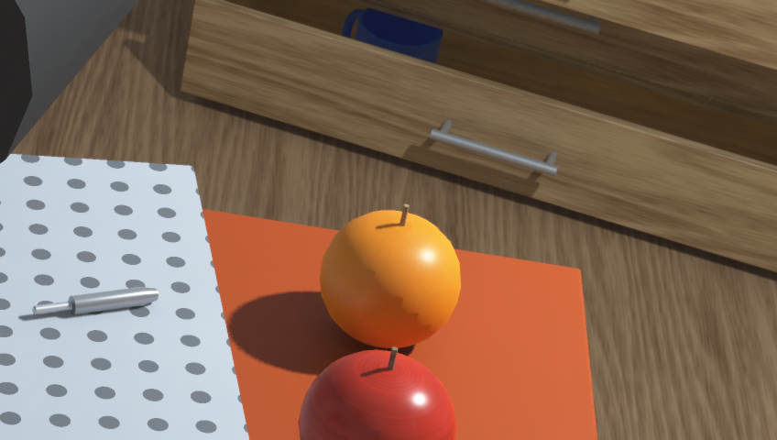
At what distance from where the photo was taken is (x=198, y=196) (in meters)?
1.292

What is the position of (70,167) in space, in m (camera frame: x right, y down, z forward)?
(-0.152, -0.025, 1.293)

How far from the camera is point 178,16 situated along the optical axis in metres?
2.946

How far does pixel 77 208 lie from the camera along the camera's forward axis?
1.264 metres

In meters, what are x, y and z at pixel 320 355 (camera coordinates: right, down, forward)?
(-0.030, 0.060, 1.201)

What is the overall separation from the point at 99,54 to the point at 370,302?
1702mm

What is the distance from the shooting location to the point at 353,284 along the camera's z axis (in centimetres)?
118.3

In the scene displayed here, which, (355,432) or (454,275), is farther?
(454,275)

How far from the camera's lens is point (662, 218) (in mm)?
2696

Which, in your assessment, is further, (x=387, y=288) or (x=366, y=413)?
(x=387, y=288)

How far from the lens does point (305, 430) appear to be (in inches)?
43.27

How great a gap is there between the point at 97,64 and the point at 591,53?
520mm

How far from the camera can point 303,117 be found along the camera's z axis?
2.753 metres

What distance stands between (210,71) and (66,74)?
1.959 meters

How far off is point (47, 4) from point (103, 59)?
2085 millimetres

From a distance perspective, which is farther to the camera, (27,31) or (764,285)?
(764,285)

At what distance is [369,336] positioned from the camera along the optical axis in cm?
119.4
